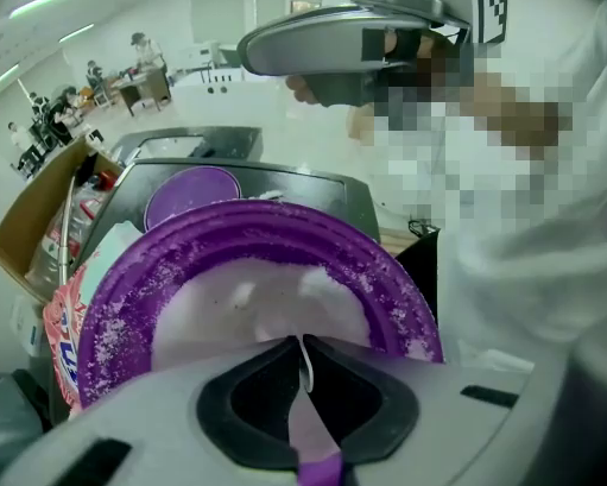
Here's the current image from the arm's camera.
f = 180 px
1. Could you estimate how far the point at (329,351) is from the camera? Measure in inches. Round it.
3 inches.
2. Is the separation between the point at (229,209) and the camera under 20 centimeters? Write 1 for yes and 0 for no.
1
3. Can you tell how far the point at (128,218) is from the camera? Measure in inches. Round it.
9 inches.
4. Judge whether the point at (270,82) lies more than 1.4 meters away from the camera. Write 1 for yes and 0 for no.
1
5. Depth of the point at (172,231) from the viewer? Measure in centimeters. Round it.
8 centimeters.
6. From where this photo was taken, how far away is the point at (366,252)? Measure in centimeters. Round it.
9 centimeters.
